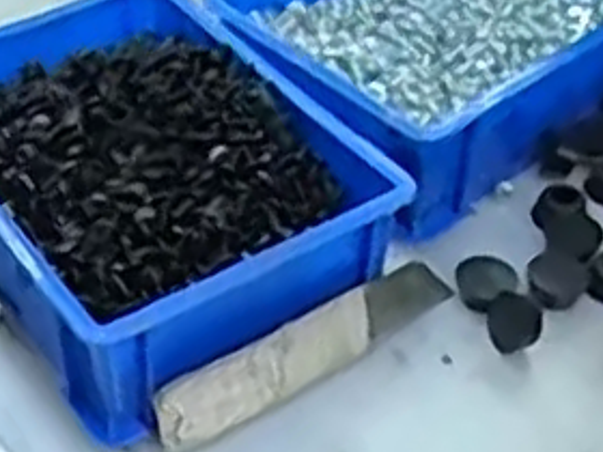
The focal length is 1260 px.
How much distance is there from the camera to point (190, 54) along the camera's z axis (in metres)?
0.527

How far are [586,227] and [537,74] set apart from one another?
6.9 cm

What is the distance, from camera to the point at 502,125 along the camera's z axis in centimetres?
55.1

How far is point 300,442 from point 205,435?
0.036 metres

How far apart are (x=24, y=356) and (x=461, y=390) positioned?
0.565 feet

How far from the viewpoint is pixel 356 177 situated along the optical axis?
1.688ft

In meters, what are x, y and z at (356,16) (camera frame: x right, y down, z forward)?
(0.026, -0.101, 0.611)

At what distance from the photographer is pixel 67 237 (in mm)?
463

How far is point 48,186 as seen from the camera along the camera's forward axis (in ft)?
1.585

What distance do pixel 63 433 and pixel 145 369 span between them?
4.7 cm

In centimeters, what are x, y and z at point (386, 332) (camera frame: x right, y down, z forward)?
(3.4, 4.2, 50.3)

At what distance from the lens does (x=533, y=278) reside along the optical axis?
1.723ft

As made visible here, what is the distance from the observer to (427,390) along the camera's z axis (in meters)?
0.489

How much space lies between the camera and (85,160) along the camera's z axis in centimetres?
48.8

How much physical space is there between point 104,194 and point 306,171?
0.082 metres

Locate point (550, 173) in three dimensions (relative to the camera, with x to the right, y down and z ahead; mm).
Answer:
(113, -24, 579)

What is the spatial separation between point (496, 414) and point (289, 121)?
0.141 meters

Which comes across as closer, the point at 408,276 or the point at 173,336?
the point at 173,336

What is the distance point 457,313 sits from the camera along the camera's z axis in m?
0.519
